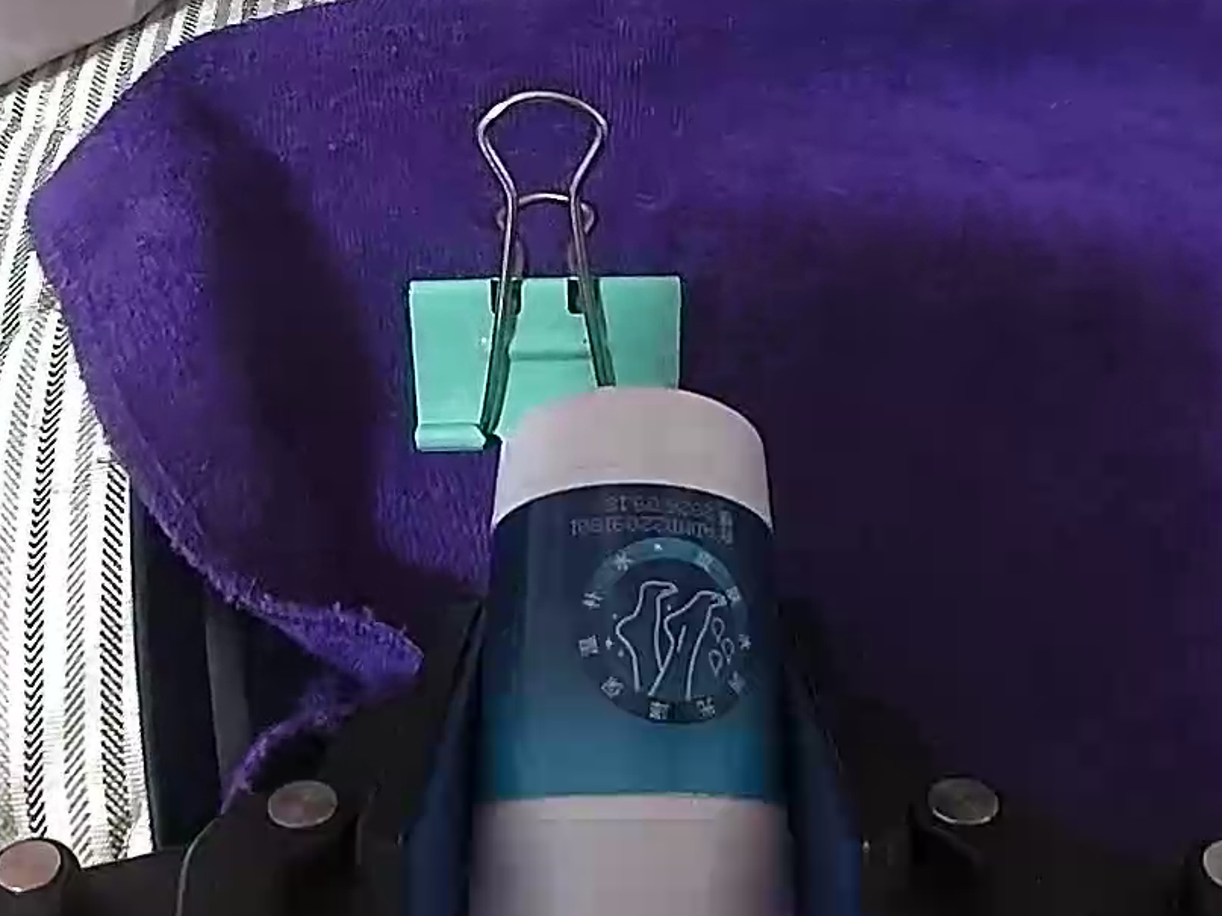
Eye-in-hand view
| the teal-blue label grasp width (millimetres) | 32 |
| the teal-blue label compared to the purple towel, nearer | teal-blue label |
